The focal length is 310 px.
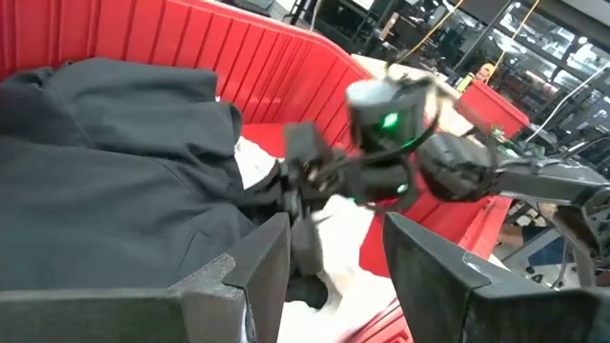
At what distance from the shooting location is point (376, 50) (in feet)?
12.434

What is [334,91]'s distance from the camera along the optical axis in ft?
1.913

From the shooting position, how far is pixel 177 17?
35.9cm

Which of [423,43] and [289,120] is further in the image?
[423,43]

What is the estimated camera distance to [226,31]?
16.39 inches

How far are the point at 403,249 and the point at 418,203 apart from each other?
436mm

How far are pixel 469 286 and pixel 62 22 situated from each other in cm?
39.2

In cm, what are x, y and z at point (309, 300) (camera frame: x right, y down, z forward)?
(0.1, 11.9, 29.1)

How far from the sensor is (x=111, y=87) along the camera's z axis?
0.306 meters

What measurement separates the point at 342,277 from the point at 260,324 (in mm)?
242

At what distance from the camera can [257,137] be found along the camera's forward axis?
0.570m

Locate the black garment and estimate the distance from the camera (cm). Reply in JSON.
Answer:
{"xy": [115, 163], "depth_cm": 26.0}

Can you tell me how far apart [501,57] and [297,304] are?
405.8 cm

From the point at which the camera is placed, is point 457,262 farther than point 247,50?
No

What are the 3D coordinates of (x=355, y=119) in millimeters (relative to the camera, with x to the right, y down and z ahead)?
(44, -52, 288)

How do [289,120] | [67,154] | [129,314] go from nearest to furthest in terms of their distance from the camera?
[129,314] < [67,154] < [289,120]

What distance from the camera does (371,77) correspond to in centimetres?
55.5

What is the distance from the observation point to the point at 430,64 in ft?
11.703
